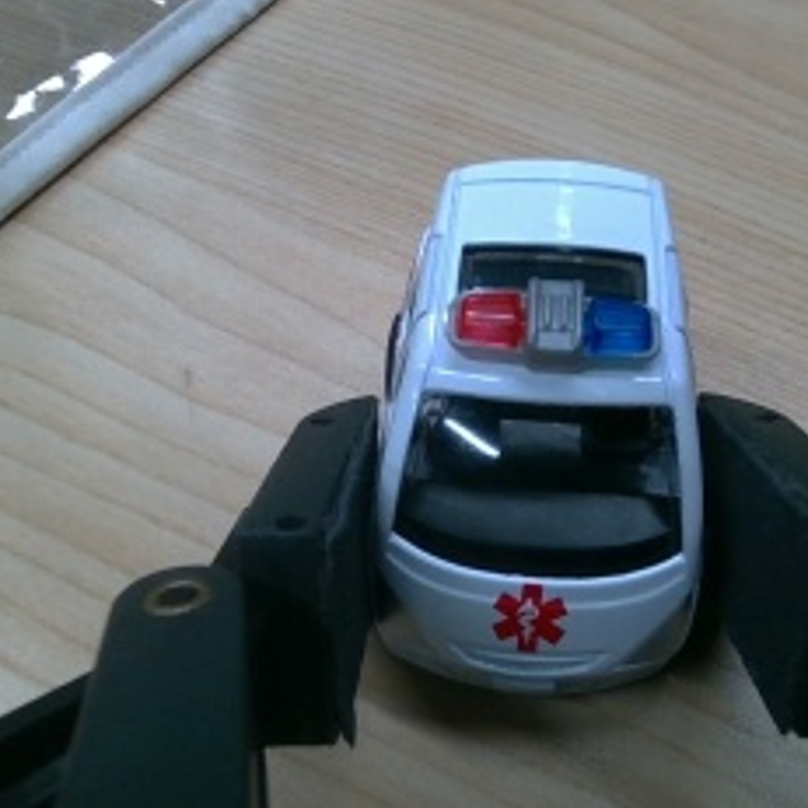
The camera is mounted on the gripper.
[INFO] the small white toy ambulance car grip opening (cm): 3
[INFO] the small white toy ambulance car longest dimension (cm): 6
